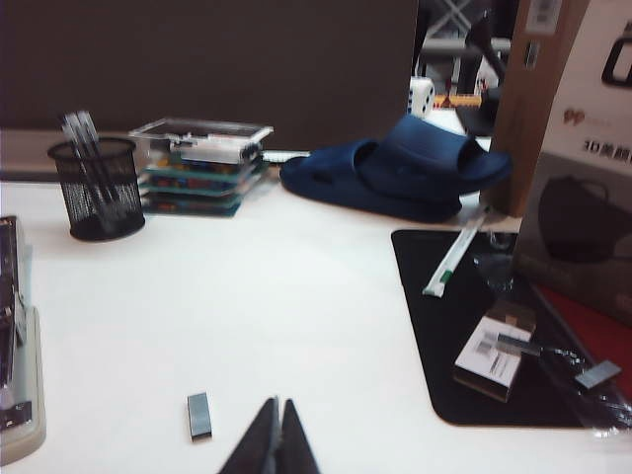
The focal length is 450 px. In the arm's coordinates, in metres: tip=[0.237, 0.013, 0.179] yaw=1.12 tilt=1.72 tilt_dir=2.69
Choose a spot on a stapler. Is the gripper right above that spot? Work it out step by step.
Stapler: pixel (23, 424)
Spot straight below the gripper: below the picture
Error right in the picture ≈ -0.178 m
Error up in the picture ≈ 0.134 m
Picture right, in the arm's axes = (cos(yaw), sin(yaw)) = (cos(1.12), sin(1.12)) = (0.436, 0.900)
Picture up, in the arm's axes = (-sin(yaw), cos(yaw)) = (-0.900, 0.436)
Move = error right × picture right + error up × picture up = -0.178 × (0.436, 0.900) + 0.134 × (-0.900, 0.436) = (-0.198, -0.102) m
Goal = tip + move = (0.237, 0.013) + (-0.198, -0.102) = (0.039, -0.089) m
Distance to move = √((-0.198)² + (-0.102)²) = 0.223 m
Lined up (within 0.02 m)? 0.223 ≥ 0.02, so no
